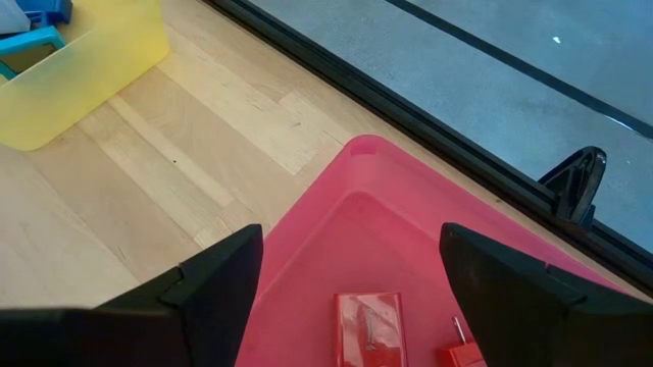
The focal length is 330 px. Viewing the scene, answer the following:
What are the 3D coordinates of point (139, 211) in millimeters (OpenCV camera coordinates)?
(-152, 23, 271)

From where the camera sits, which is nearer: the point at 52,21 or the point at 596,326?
the point at 596,326

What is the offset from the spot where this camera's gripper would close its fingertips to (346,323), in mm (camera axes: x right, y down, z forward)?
(3, 71, 102)

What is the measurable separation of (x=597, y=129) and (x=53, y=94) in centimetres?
141.3

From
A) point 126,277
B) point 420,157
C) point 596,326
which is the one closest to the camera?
point 596,326

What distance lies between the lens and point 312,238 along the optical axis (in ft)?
0.87

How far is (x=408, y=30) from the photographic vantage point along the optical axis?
128.1cm

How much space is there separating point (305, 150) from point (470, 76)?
1.09 meters

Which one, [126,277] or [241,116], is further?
[241,116]

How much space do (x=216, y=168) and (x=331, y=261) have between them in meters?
0.13

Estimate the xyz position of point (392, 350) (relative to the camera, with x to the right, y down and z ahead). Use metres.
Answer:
(0.041, 0.103, 0.204)

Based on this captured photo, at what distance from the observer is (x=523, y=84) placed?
46.33 inches

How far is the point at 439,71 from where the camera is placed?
118.6cm

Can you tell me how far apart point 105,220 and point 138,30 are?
0.17 m

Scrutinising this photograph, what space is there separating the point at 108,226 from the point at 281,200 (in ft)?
0.46

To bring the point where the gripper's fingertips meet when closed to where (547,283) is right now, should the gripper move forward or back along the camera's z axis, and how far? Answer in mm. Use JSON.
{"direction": "back", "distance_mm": 44}

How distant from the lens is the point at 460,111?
3.628 ft

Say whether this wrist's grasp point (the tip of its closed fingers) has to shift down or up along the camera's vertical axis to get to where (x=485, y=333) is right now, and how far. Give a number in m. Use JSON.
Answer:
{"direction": "down", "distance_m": 0.019}

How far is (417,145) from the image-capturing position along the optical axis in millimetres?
304

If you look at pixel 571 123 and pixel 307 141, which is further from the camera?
pixel 571 123

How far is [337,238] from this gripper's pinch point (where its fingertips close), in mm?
158

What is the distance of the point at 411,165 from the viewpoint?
0.23 m

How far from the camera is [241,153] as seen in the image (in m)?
0.30

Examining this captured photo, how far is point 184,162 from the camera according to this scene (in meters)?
0.29

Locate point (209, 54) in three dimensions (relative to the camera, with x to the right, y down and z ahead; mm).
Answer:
(-122, -135, 348)

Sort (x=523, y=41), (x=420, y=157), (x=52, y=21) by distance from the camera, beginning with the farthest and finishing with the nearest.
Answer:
(x=523, y=41) → (x=52, y=21) → (x=420, y=157)

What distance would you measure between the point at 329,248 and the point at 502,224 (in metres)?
0.12
